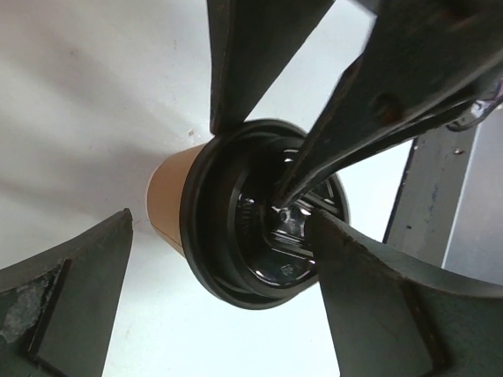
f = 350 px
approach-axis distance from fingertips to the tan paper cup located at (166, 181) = 0.040m
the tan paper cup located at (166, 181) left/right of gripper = left
